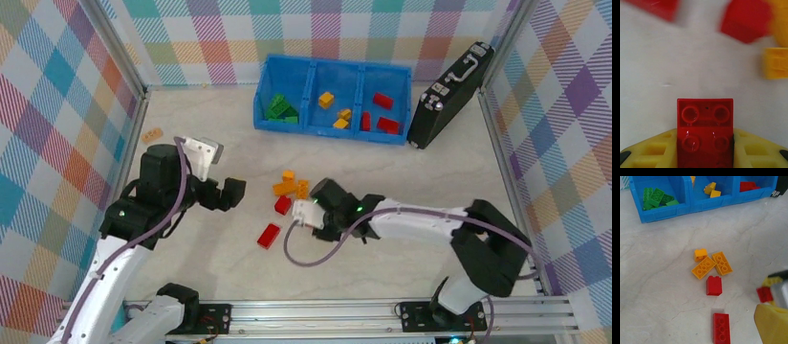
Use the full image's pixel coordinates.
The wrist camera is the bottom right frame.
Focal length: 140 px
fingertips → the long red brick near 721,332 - 24.3 cm
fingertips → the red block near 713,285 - 24.5 cm
